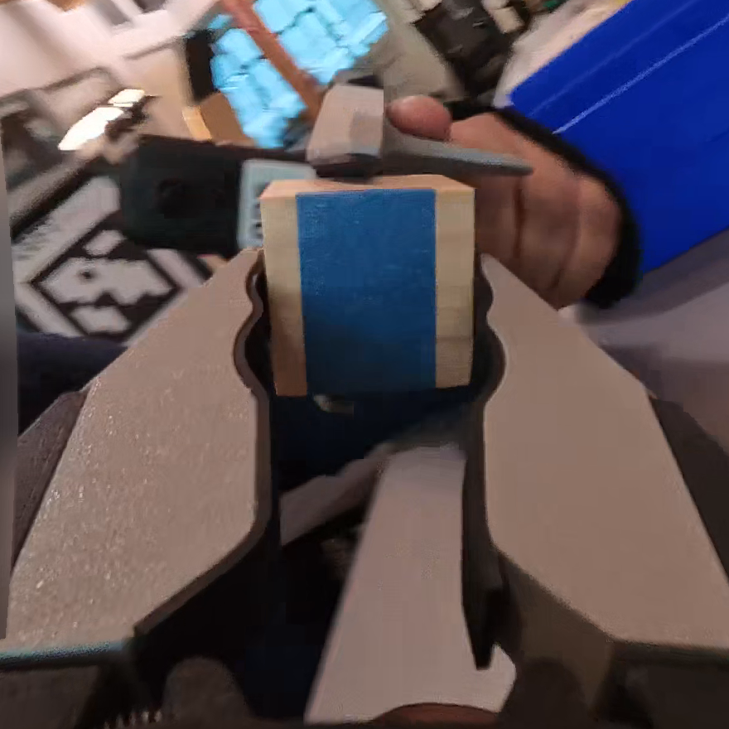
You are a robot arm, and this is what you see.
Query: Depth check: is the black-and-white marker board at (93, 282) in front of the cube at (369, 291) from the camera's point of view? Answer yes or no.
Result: no
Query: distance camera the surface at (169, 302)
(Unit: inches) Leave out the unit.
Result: 37
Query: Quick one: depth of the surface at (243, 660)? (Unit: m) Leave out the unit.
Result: 0.43
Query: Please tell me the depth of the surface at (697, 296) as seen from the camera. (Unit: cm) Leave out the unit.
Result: 33
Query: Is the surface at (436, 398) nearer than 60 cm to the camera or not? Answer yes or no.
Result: yes
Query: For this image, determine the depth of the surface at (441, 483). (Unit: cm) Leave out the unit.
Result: 36
